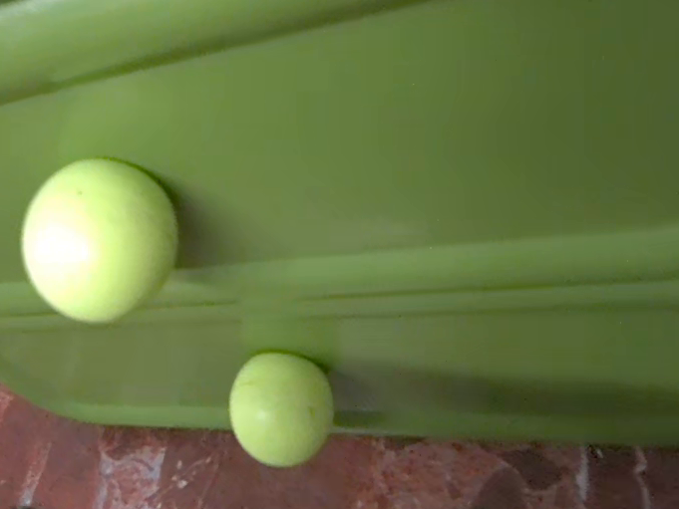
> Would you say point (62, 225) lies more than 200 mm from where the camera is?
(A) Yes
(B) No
B
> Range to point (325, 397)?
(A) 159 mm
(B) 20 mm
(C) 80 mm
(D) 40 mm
A
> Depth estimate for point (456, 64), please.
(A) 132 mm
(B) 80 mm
B
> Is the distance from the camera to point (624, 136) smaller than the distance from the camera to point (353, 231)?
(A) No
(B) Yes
B
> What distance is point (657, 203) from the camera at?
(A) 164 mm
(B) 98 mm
B
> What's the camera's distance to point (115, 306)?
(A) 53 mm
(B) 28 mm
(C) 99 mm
C
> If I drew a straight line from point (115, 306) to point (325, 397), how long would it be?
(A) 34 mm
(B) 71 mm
B
